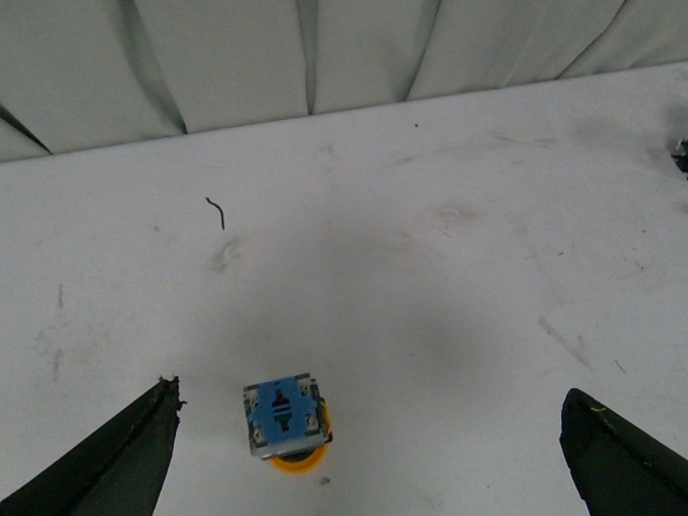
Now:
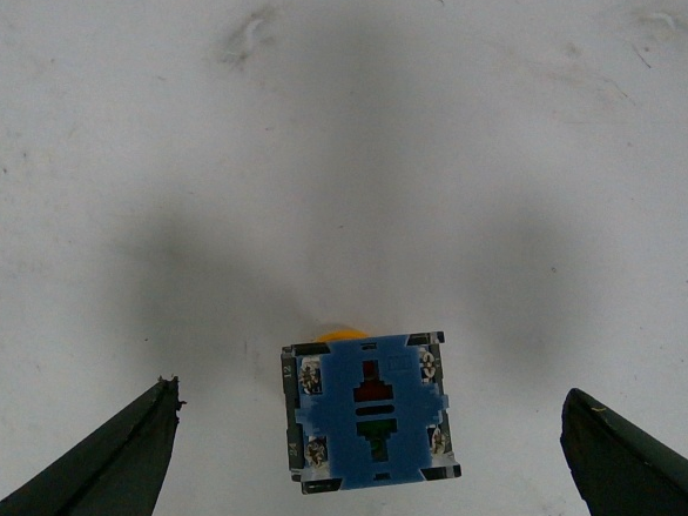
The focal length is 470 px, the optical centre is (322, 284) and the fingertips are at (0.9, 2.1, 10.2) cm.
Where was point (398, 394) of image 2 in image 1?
[291, 402]
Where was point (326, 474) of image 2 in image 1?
[262, 439]
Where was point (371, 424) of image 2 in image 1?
[280, 416]
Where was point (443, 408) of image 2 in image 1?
[312, 405]
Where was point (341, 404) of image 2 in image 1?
[266, 409]
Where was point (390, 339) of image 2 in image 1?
[286, 378]
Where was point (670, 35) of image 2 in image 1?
[458, 219]
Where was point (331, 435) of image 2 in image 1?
[263, 423]
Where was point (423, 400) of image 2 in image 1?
[302, 402]
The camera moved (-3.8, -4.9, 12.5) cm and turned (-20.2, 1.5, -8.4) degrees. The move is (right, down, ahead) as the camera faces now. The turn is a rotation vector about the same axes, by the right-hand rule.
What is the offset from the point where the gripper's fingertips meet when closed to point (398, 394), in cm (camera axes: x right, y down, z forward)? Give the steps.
Match in image 1: (291, 402)
Lens distortion: small
Without the rotation = (291, 402) rotated by (20.2, -1.5, 8.4) degrees = (275, 228)
Shift in y = 228 - 394 = -166 px
Pixels from centre = 228 - 284 = -56 px
Depth = (focal length · move down - pixels from centre · move ahead) / shift = (470 · (-4.9) - (-56) · 12.5) / (-166) = (-2303 - (-700)) / (-166) = -1603 / (-166) = 9.7 cm
Right of the camera = (x - centre x) · depth / focal length = (398 - 322) · 9.7 / 470 = 1.6 cm
Down from the camera = (y - centre y) · depth / focal length = (394 - 284) · 9.7 / 470 = 2.3 cm
From the fingertips = (right, down, depth) - fingertips = (1.6, 2.3, 9.7) - (0.9, 2.1, 10.2) = (0.7, 0.2, -0.5) cm
Would closing now pinch that exact spot? yes
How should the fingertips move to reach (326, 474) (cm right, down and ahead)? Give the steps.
Match in image 1: (262, 439)
Lens distortion: small
Without the rotation = (262, 439) rotated by (20.2, -1.5, 8.4) degrees = (243, 258)
Shift in y = 258 - 474 = -216 px
Pixels from centre = 258 - 284 = -26 px
Depth = (focal length · move down - pixels from centre · move ahead) / shift = (470 · (-4.9) - (-26) · 12.5) / (-216) = (-2303 - (-325)) / (-216) = -1978 / (-216) = 9.2 cm
Right of the camera = (x - centre x) · depth / focal length = (326 - 322) · 9.2 / 470 = 0.1 cm
Down from the camera = (y - centre y) · depth / focal length = (474 - 284) · 9.2 / 470 = 3.7 cm
From the fingertips = (right, down, depth) - fingertips = (0.1, 3.7, 9.2) - (0.9, 2.1, 10.2) = (-0.8, 1.6, -1.0) cm
Would closing now pinch that exact spot? yes
